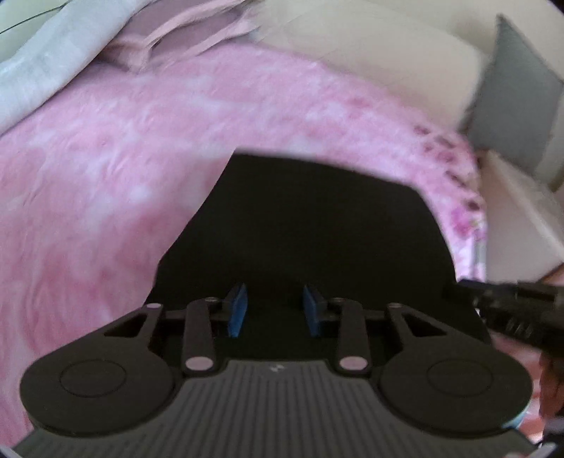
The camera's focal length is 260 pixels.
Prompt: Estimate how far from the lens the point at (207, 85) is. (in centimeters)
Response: 47.3 cm.

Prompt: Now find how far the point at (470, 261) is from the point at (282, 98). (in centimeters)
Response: 43.4 cm.

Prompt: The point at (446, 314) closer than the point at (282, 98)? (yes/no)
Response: Yes.

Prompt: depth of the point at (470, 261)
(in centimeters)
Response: 28.3 cm.

